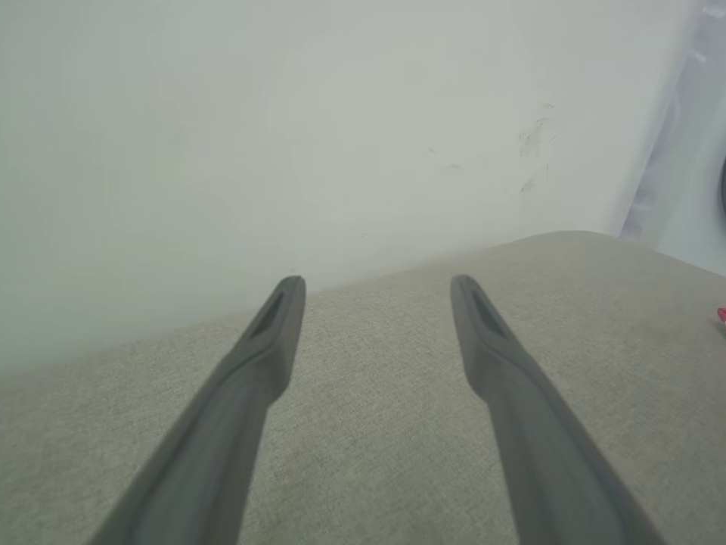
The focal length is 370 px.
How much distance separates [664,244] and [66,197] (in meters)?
1.173

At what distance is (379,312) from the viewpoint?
0.319m

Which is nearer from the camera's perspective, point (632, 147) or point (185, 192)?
point (185, 192)

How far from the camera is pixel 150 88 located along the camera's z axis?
342 millimetres

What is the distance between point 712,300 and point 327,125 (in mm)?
460

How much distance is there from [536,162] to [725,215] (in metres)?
0.566

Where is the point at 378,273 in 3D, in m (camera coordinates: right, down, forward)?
(0.024, 0.000, 0.574)

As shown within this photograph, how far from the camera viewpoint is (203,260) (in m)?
0.430

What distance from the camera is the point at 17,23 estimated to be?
28.0cm

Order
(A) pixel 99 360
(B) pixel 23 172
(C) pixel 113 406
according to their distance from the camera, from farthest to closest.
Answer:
(B) pixel 23 172
(A) pixel 99 360
(C) pixel 113 406

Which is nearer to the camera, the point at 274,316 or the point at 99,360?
the point at 274,316

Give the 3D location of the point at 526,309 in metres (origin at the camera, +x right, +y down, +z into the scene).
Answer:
(0.145, 0.033, 0.321)

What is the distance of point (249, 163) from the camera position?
0.413m

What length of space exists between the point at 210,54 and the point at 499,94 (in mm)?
415

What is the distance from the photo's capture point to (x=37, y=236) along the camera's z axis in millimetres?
344

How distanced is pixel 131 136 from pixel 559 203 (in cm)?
74.1

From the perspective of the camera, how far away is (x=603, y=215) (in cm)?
86.1

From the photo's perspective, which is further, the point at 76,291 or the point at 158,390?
the point at 76,291

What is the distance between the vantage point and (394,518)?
0.164 m

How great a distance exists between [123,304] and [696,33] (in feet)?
3.826

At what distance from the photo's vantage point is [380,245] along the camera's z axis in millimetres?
559

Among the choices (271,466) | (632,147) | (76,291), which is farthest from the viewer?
(632,147)

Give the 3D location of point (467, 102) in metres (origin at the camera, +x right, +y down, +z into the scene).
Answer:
(0.155, -0.252, 0.530)
